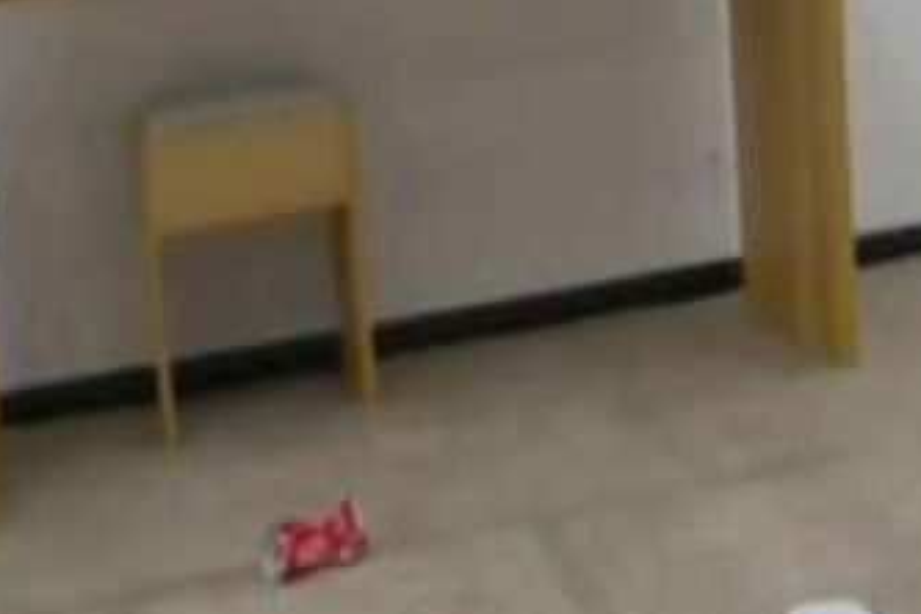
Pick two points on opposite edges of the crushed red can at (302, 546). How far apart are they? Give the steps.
Physical size ≈ 13.1 cm
Edges: (265, 560), (367, 524)
Size in the image = √((367 − 265)² + (560 − 524)²) = 108 px
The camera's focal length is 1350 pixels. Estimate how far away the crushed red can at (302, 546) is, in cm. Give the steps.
Depth = focal length × physical size ÷ size in the image = 1350 × 13.1 ÷ 108 = 163.8 cm
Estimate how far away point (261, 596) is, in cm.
162.7
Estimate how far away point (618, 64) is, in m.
2.470
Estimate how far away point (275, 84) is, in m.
2.369
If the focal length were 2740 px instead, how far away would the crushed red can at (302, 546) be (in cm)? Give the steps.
Depth = focal length × physical size ÷ size in the image = 2740 × 13.1 ÷ 108 = 332.4 cm
